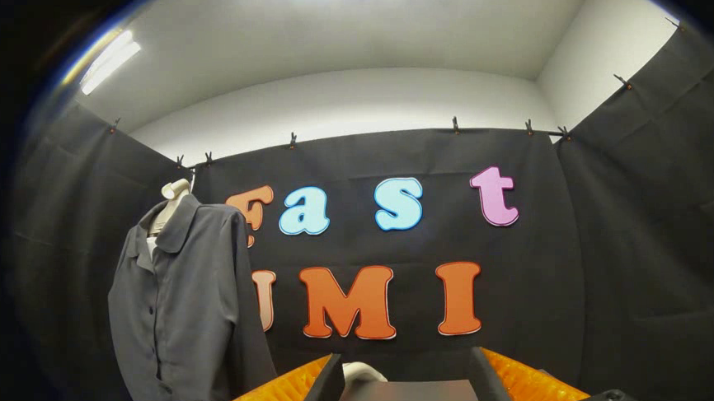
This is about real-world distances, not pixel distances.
point <290, 72> to point <517, 226> dist: 2.38 meters
range to the shirt at <186, 310>: 0.39 meters
depth of point <400, 370>: 0.81 meters
dist the shirt at <186, 310> to point <531, 197>: 1.25 meters
